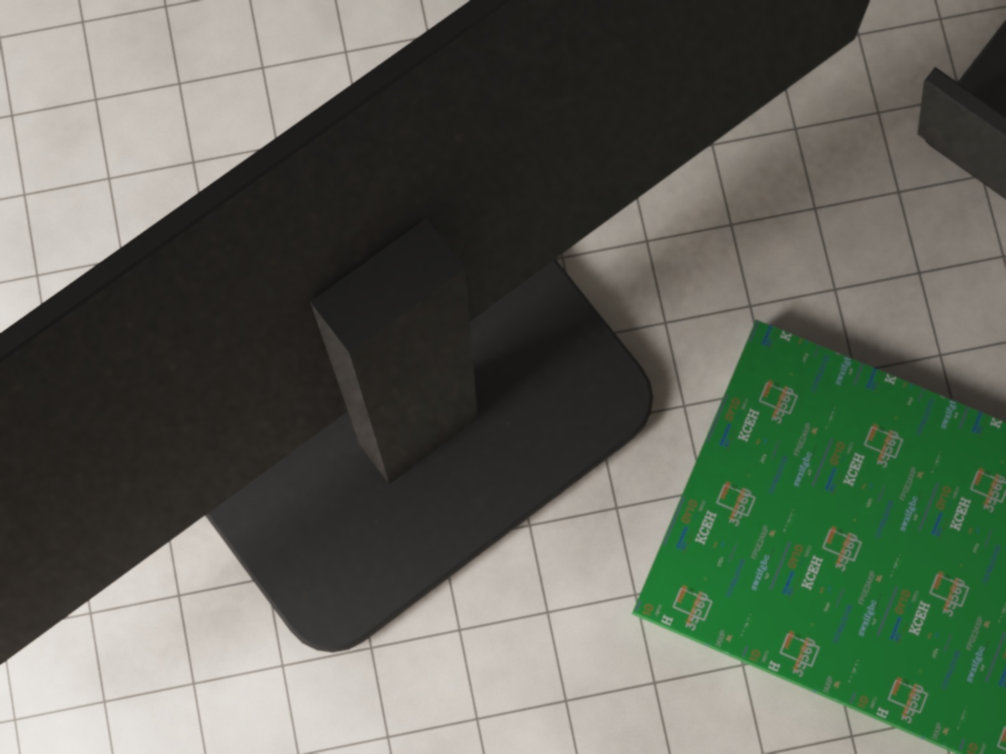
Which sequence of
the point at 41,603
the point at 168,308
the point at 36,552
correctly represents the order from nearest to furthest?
1. the point at 168,308
2. the point at 36,552
3. the point at 41,603

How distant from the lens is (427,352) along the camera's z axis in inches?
35.81

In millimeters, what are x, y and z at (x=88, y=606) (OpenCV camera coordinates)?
(-206, 114, 1087)

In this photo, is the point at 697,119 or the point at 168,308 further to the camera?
the point at 697,119

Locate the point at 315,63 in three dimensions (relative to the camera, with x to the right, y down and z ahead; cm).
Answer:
(-9.9, -16.5, 115.3)

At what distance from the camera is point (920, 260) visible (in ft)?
3.694

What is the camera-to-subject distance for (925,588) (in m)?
1.075

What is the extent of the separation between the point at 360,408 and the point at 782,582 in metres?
0.254

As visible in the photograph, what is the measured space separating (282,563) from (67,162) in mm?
244

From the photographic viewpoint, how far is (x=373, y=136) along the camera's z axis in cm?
72.7

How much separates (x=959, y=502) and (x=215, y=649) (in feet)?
1.233

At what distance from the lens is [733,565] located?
3.537ft

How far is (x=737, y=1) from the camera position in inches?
34.46

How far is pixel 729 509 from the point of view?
108.4cm

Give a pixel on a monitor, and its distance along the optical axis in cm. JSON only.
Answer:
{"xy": [375, 317], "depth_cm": 83.1}

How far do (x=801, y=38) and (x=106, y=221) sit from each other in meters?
0.375

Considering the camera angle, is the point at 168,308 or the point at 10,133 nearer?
the point at 168,308

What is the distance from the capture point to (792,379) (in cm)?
110.0
